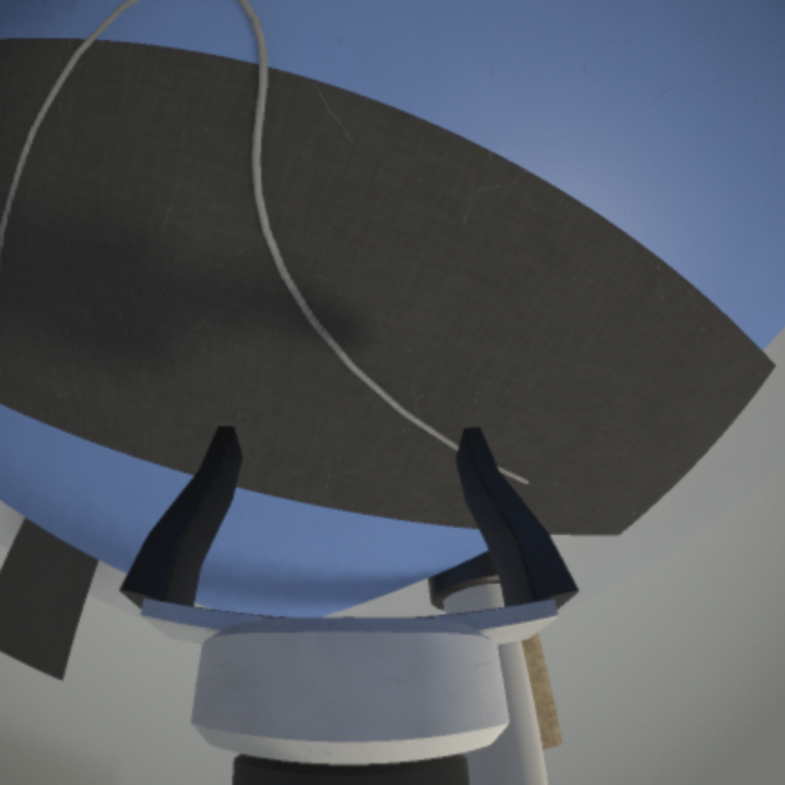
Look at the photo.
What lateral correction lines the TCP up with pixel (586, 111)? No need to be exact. 10 cm to the right
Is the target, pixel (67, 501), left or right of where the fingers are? left
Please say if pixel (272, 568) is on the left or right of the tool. left
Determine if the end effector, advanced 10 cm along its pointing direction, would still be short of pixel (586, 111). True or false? false
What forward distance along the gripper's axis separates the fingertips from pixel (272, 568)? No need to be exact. 5 cm
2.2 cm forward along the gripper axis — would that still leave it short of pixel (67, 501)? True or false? true
